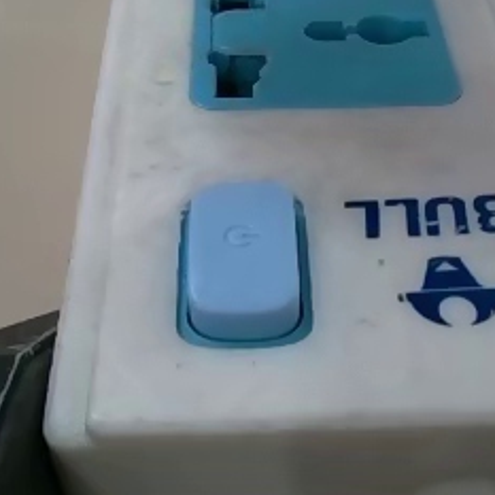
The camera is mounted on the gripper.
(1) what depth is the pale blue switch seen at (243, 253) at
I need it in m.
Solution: 0.076 m
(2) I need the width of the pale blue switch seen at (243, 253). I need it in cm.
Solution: 1.0 cm
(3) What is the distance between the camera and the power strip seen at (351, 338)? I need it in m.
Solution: 0.075 m
